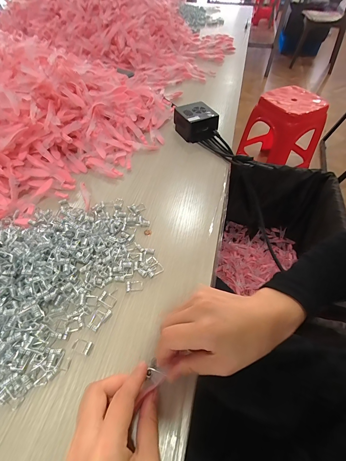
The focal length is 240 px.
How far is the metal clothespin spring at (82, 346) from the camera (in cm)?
27.2
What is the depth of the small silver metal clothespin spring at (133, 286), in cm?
31.9
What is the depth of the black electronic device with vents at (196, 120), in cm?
53.5
